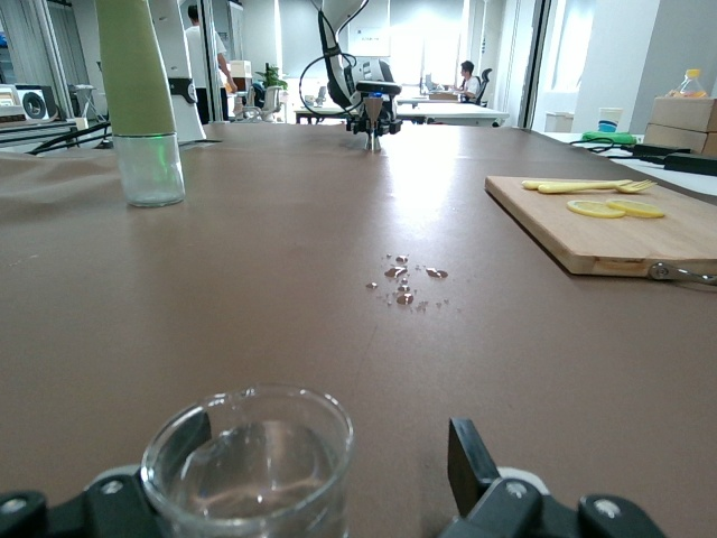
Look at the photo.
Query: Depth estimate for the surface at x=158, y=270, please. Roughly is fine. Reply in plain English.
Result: I'd say 351mm.
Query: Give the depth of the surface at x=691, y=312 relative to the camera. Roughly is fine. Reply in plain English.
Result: Depth: 296mm.
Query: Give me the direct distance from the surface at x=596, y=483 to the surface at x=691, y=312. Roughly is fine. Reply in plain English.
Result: Around 196mm, point to point.
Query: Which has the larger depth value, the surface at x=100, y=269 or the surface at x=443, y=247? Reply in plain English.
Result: The more distant is the surface at x=443, y=247.
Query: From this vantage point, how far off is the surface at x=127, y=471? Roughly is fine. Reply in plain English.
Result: It's 167mm away.
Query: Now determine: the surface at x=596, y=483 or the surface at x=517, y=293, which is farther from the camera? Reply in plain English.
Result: The surface at x=517, y=293, by depth.
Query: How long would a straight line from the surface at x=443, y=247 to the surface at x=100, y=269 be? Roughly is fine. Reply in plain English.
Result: The distance is about 297mm.
